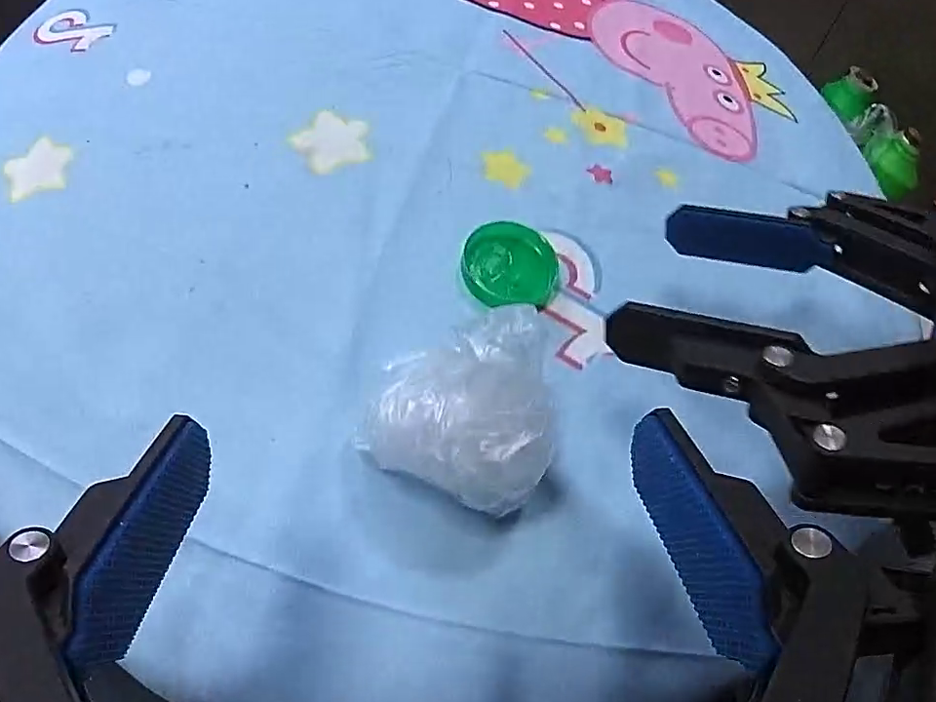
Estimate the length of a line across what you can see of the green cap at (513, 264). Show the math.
Actual span ≈ 3.8 cm
Edges: (461, 263), (558, 265)
Span in pixels = √((558 - 461)² + (265 - 263)²) = 97 px
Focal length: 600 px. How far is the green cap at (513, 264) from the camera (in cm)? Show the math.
Distance from the camera = focal length × actual span / span in pixels = 600 × 3.8 / 97 = 23.5 cm
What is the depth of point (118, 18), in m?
0.295
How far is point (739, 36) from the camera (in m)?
0.387
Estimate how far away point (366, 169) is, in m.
0.251
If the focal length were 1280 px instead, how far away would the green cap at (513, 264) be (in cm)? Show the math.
Distance from the camera = focal length × actual span / span in pixels = 1280 × 3.8 / 97 = 50.1 cm
